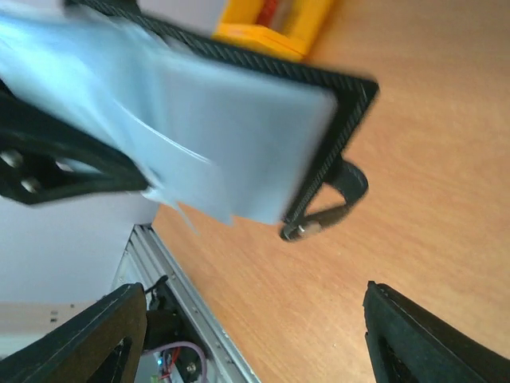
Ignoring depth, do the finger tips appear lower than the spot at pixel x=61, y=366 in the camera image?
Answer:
No.
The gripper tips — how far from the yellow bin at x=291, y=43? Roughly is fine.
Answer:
Roughly 16 inches.
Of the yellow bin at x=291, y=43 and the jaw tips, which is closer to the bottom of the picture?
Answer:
The jaw tips.
